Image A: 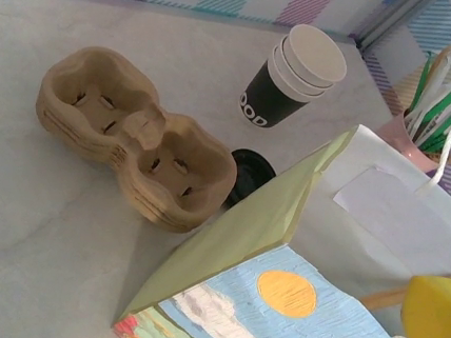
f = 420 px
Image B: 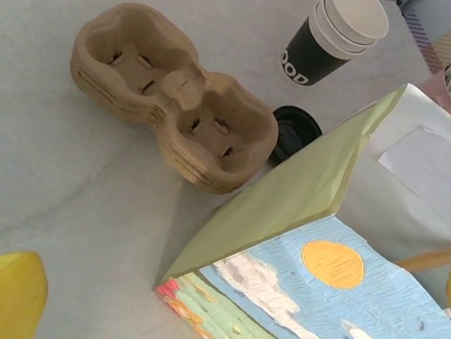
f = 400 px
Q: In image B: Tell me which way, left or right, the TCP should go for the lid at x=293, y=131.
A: To center on the lid at x=293, y=131, the arm must translate right.
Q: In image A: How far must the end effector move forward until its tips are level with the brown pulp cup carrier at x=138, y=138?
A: The gripper's remaining advance to be level with the brown pulp cup carrier at x=138, y=138 is 30 centimetres.
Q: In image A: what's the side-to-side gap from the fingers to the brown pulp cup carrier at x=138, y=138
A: Laterally, the brown pulp cup carrier at x=138, y=138 lies away from the gripper tips by 5 centimetres to the left.
